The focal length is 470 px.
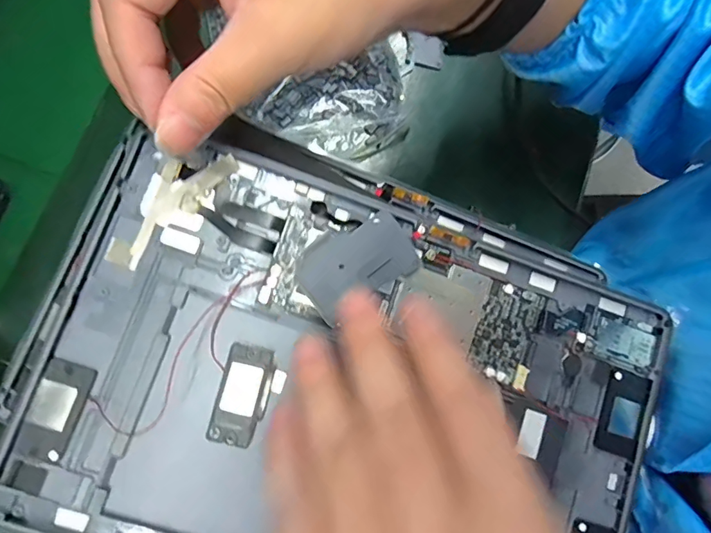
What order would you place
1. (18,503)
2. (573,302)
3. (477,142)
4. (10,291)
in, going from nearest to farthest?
1. (18,503)
2. (573,302)
3. (10,291)
4. (477,142)

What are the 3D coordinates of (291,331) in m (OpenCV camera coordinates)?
(-0.027, 0.028, 0.201)

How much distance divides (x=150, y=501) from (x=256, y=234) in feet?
0.37

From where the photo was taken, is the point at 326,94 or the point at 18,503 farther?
the point at 326,94

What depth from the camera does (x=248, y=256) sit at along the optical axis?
7.85 inches

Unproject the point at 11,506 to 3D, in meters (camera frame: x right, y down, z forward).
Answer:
(-0.129, 0.090, 0.176)

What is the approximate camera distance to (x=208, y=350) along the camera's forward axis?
0.642ft

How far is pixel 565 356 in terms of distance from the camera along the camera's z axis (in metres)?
0.22

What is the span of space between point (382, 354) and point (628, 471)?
0.15m

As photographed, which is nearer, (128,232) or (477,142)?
(128,232)

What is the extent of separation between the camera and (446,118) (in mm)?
394

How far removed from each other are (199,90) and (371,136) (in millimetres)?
239

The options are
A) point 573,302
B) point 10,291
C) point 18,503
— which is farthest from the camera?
point 10,291

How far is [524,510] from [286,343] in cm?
11.4

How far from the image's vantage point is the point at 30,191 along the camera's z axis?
1.168 feet

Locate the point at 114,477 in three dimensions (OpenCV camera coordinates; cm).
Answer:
(-9.4, 8.3, 18.4)

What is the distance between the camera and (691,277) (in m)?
0.25

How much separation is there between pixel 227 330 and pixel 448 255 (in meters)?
0.10

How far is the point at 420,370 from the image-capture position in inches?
5.65

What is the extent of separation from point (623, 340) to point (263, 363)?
0.543 ft

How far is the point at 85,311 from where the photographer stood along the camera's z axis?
18.8 cm

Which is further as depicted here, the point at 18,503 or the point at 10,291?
the point at 10,291

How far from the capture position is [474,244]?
0.21 metres
